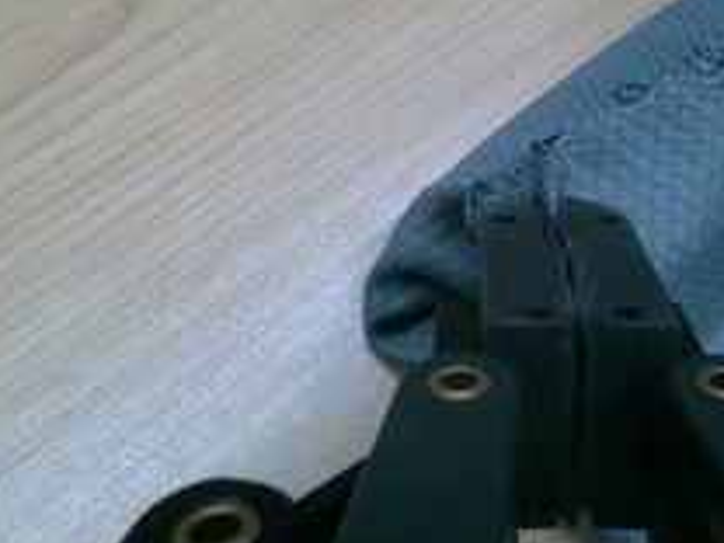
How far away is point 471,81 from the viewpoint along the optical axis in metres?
0.161

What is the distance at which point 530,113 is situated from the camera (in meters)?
0.127

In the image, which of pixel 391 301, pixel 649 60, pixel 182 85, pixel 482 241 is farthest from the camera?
pixel 182 85

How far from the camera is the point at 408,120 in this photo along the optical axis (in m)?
0.156

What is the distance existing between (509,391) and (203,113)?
0.361 ft

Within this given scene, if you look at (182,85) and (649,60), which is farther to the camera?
(182,85)

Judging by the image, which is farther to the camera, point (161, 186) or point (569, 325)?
point (161, 186)

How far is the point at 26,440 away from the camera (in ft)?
0.427

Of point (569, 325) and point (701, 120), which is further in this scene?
point (701, 120)

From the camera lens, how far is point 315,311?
0.138m

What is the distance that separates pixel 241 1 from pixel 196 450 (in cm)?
10.1

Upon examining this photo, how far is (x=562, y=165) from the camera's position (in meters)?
0.097

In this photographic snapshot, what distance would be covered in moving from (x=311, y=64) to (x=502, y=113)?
1.69 inches

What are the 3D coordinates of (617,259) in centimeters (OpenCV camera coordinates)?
(3.0, -0.1, 8.4)

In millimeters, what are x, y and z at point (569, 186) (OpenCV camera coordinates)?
(28, -11, 98)

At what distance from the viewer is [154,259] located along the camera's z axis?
14.4 cm

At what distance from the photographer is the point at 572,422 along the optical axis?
0.077 metres

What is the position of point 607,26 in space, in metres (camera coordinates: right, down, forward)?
(0.057, -0.058, 0.167)

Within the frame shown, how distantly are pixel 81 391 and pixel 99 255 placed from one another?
25 mm

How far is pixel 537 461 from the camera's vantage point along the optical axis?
7.5 cm

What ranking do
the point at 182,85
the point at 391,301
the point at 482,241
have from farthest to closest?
the point at 182,85 > the point at 391,301 > the point at 482,241

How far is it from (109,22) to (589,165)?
119 mm
